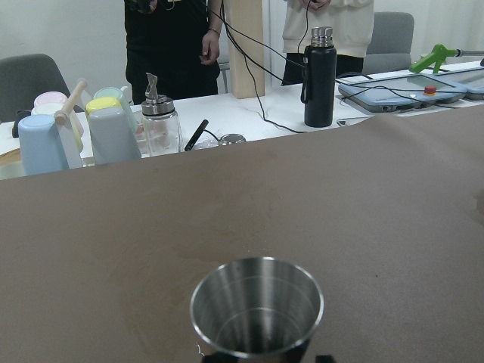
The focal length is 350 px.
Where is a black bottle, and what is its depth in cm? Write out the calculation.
Location: (320, 54)
Edge pixels: (304, 75), (334, 77)
Size in pixels = √((334 - 304)² + (77 - 75)²) = 30 px
Real size ≈ 7.0 cm
Depth = focal length × real size / size in pixels = 350 × 7.0 / 30 = 81.7 cm
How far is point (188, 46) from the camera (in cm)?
138.7
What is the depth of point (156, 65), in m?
1.416
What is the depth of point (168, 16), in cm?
131.3
